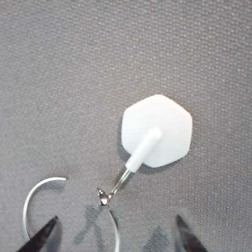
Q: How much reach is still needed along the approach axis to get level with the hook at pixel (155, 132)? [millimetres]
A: 20 millimetres.
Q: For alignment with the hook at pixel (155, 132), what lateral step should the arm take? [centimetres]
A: Right by 1.4 centimetres.
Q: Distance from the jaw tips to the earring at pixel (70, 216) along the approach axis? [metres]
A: 0.013 metres.
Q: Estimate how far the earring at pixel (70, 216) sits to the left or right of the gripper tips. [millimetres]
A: Left by 26 millimetres.
